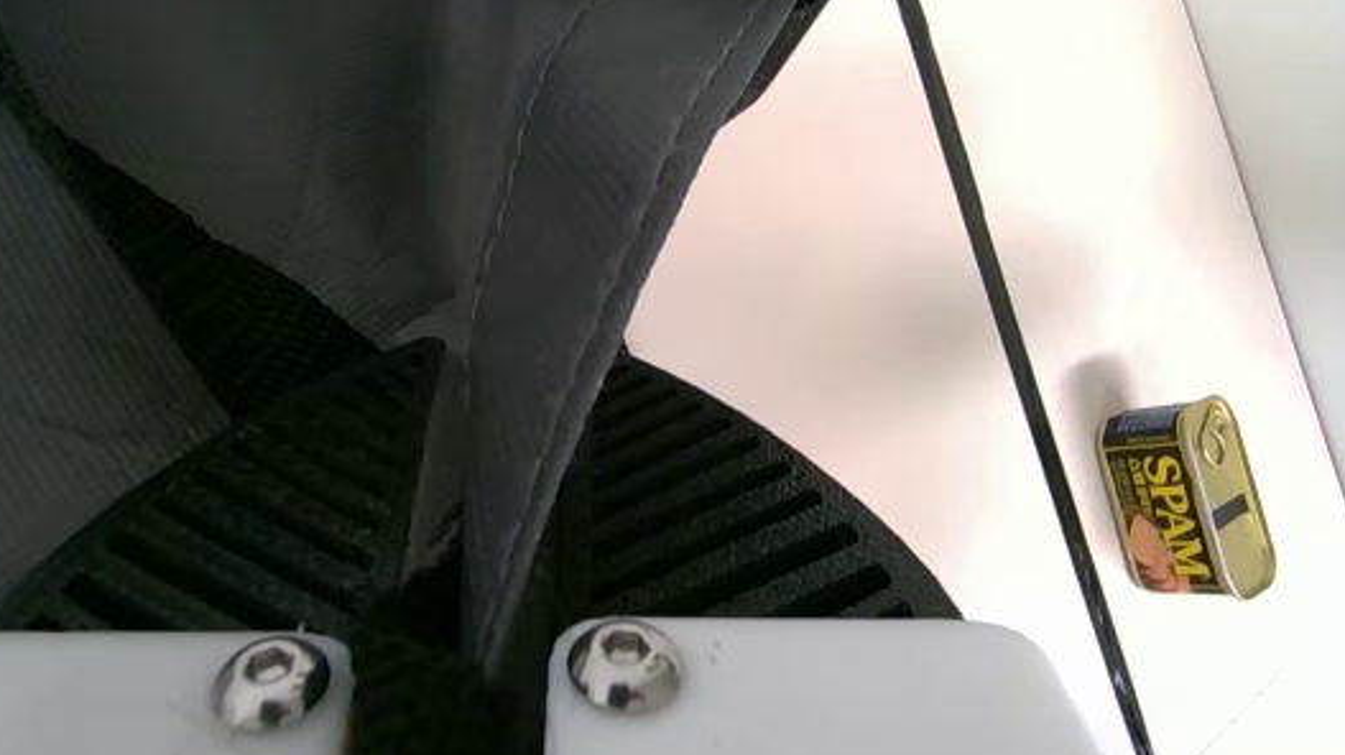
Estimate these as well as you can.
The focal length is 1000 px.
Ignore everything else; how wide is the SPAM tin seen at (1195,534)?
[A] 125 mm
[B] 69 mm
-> B
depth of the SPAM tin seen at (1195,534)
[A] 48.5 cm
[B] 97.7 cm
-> A
